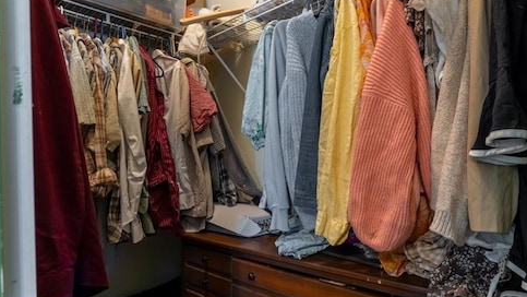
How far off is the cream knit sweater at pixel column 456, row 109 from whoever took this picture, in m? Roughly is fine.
about 0.96 m
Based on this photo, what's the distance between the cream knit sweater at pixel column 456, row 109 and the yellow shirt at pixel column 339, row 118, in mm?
about 321 mm
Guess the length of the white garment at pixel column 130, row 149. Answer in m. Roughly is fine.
about 0.72 m
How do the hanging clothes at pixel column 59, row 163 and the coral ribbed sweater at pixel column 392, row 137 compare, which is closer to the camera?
the hanging clothes
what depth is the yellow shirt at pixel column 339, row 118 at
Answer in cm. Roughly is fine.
about 114 cm
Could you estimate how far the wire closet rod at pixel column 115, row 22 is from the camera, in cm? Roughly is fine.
about 169 cm
